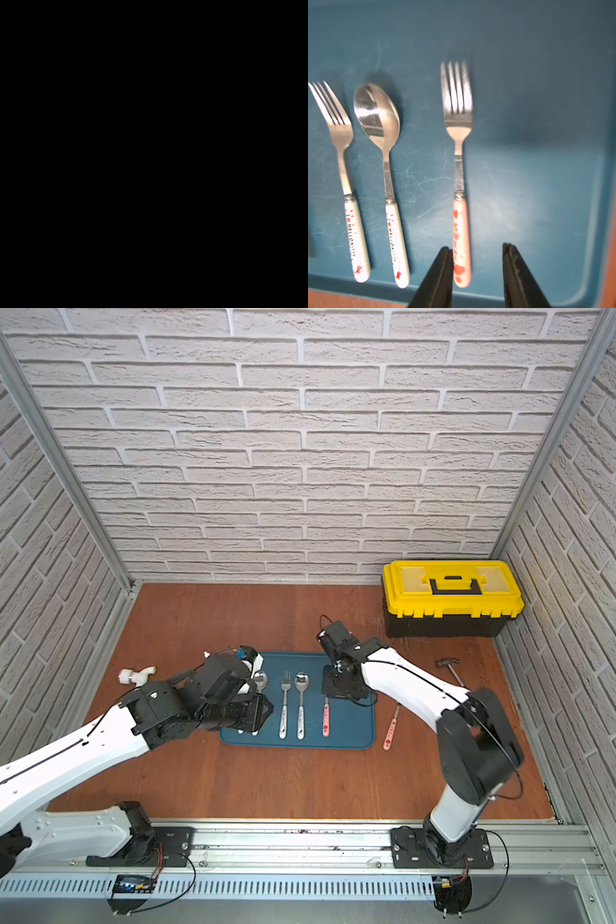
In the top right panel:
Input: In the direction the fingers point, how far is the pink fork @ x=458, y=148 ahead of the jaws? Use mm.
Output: 82 mm
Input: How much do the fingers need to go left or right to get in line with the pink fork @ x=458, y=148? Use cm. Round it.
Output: 2 cm left
